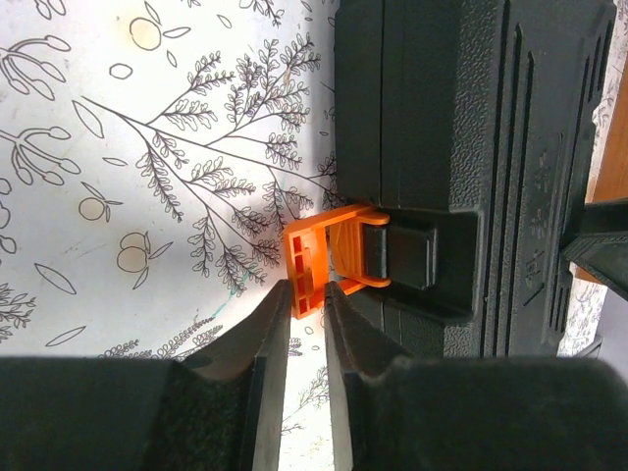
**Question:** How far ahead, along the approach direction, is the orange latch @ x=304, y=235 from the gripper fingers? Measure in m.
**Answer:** Approximately 0.008 m.

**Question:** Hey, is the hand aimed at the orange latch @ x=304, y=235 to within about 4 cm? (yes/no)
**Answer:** Yes.

